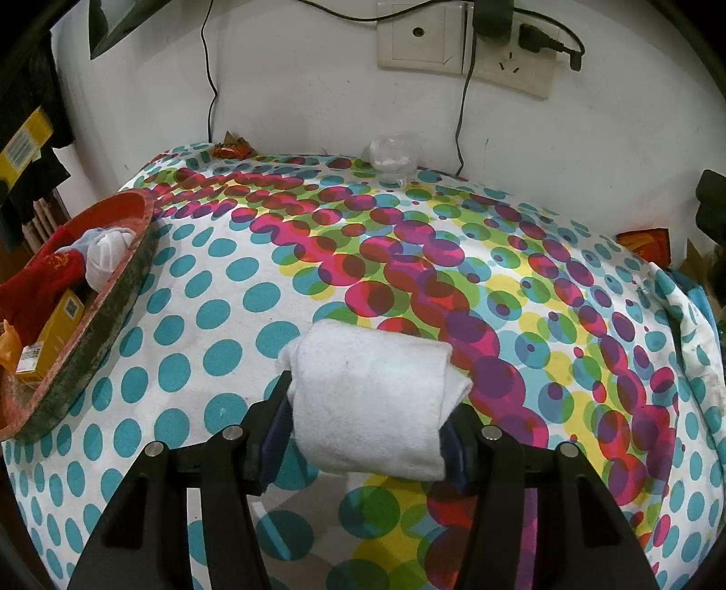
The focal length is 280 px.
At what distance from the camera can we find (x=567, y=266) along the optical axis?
7.14 inches

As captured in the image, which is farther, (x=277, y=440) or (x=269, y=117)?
(x=269, y=117)

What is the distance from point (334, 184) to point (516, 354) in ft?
0.72

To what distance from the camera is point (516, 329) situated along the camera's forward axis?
5.75 inches

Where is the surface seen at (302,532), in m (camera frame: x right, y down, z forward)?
(-0.024, 0.091, 0.085)

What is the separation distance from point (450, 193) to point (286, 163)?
0.20 meters

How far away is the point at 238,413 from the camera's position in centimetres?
11.8

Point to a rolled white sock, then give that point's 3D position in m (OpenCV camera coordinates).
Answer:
(372, 400), at (0.003, 0.027, 0.080)

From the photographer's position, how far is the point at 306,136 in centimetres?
29.7

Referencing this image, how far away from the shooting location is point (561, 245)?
0.20 meters

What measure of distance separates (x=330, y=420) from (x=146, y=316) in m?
0.16

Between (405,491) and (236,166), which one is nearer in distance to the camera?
(405,491)

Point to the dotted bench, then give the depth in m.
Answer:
[218, 291], 0.168 m

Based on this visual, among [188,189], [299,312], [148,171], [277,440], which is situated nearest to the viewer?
[277,440]

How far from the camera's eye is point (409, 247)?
19.1 centimetres

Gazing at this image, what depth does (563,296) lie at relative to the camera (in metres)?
0.16

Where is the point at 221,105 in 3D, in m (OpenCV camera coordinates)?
(-0.208, -0.298, 0.291)

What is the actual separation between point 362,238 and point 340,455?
153mm

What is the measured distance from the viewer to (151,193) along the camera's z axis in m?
0.27
